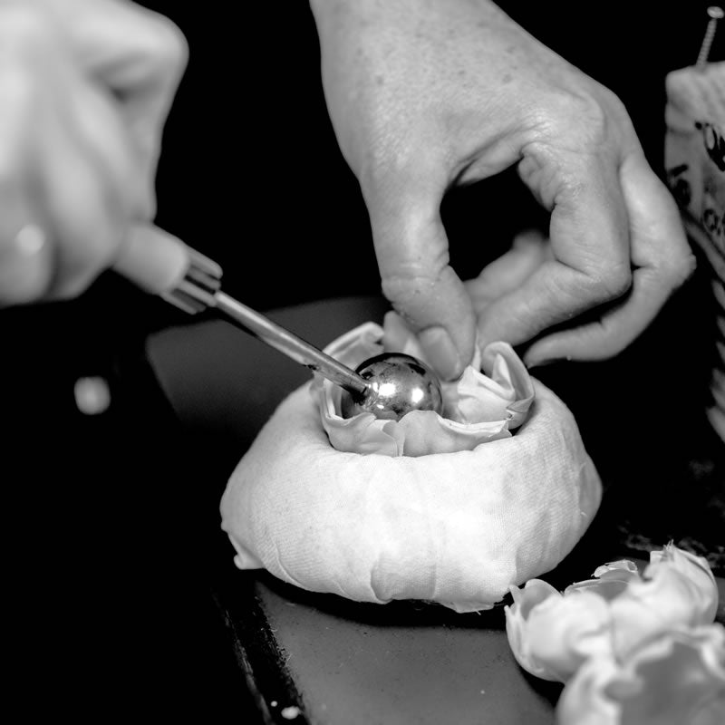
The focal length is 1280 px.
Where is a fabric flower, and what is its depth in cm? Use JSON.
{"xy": [428, 429], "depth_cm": 37.1}
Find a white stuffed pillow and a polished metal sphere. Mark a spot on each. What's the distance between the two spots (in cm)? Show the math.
White stuffed pillow: pixel (414, 499), depth ≈ 35.6 cm
Polished metal sphere: pixel (394, 388), depth ≈ 38.4 cm
Offset across the image ≈ 3.1 cm
Depth offset = 38.4 − 35.6 = 2.8 cm
Straight-line distance = √(offset across the image² + depth offset²) = √(3.1² + 2.8²) = 4.2 cm
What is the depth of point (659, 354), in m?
0.48
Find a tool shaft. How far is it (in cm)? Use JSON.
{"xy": [290, 344], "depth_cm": 35.5}
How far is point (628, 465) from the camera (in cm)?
42.9
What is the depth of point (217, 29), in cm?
50.4
